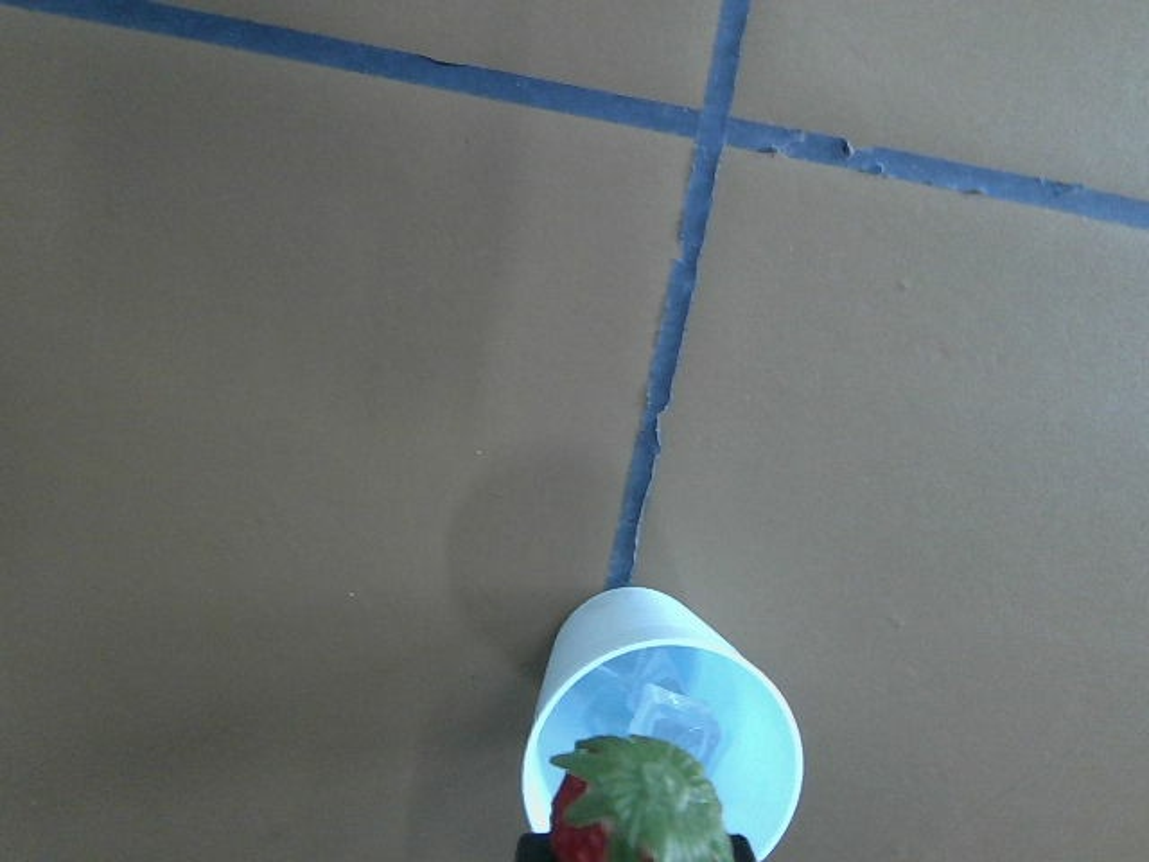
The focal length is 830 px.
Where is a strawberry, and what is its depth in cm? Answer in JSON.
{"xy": [636, 800], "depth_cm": 15.3}
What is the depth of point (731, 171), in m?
0.295
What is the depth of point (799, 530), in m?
0.312
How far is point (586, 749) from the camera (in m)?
0.165
